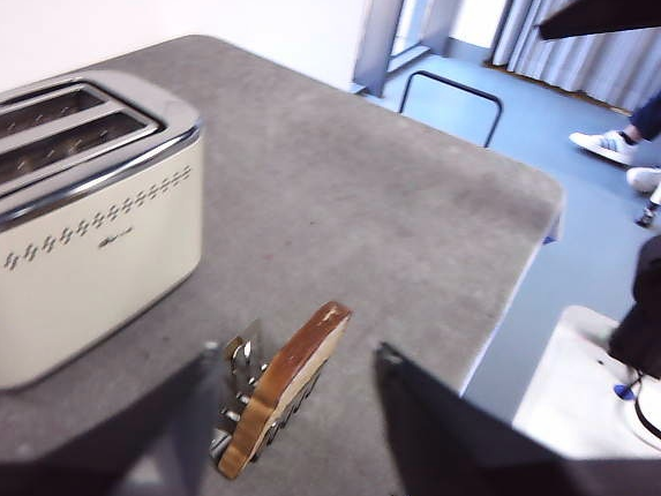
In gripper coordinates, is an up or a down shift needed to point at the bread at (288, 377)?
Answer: down
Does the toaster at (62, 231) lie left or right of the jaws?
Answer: left
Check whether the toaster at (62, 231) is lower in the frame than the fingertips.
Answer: No
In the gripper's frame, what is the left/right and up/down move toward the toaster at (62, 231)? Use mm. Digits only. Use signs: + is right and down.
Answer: [-168, 42]
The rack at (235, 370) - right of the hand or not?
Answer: No
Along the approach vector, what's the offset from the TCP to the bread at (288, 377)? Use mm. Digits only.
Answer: 158
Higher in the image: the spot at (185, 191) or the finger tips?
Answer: The spot at (185, 191)
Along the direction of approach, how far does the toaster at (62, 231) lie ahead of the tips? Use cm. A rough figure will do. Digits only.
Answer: 24
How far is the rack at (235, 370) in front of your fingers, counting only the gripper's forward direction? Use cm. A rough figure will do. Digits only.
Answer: 30
